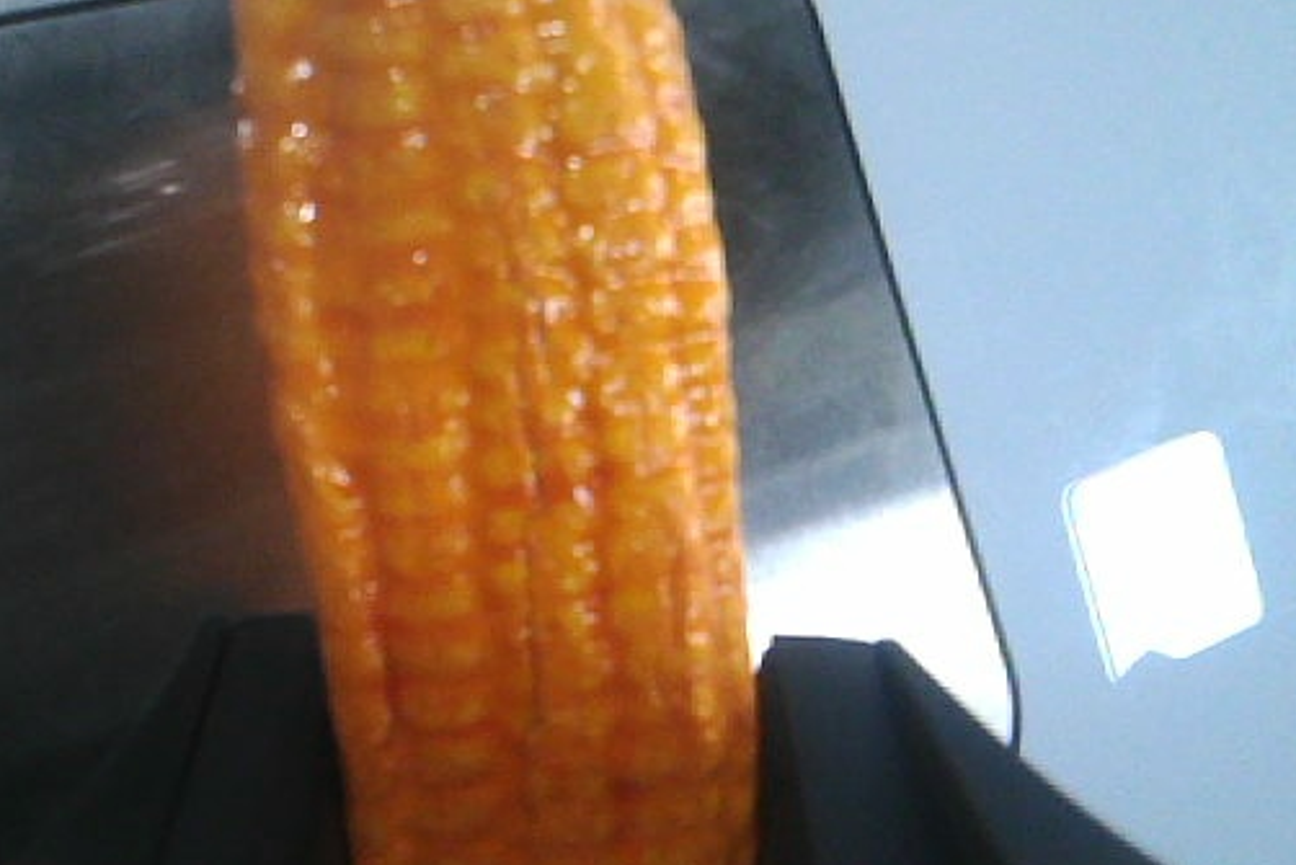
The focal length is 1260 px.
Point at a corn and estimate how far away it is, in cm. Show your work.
Pixel: (486, 236)
Opposite edges: (277, 417), (728, 389)
Size in pixels = √((728 - 277)² + (417 - 389)²) = 452 px
Real size ≈ 3.5 cm
Depth = focal length · real size / size in pixels = 1260 · 3.5 / 452 = 9.8 cm
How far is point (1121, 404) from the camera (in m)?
0.26
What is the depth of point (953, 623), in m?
0.19
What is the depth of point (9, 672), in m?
0.13
